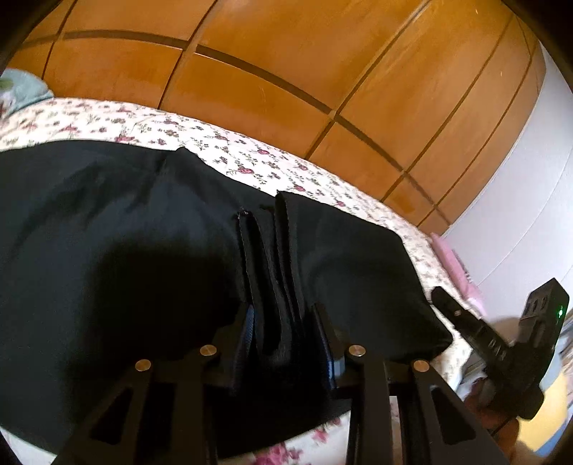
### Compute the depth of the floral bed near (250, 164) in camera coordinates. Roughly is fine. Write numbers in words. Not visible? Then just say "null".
Thirty-three centimetres

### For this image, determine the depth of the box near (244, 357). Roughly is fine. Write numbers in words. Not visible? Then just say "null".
null

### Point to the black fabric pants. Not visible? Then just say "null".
(106, 250)

